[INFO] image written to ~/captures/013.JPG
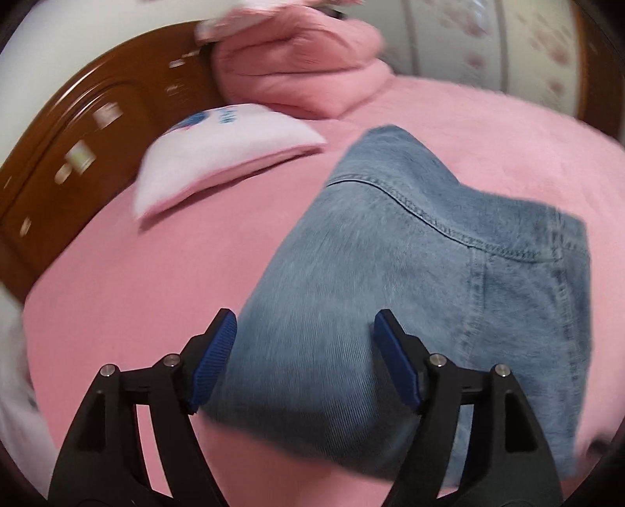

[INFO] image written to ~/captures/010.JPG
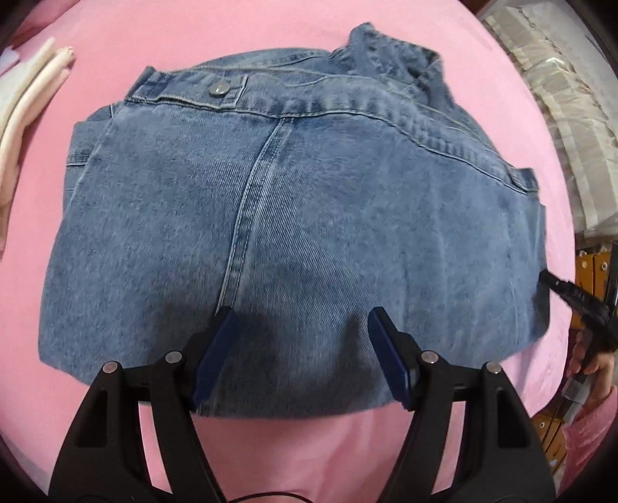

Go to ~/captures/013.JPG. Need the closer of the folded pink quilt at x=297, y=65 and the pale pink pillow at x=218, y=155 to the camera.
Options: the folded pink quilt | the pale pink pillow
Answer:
the pale pink pillow
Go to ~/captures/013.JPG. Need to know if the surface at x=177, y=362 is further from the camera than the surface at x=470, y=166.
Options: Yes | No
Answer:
No
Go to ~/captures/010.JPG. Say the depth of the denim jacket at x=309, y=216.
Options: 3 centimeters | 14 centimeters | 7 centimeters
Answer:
14 centimeters
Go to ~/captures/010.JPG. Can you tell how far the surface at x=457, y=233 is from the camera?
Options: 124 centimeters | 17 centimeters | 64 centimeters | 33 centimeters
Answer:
17 centimeters
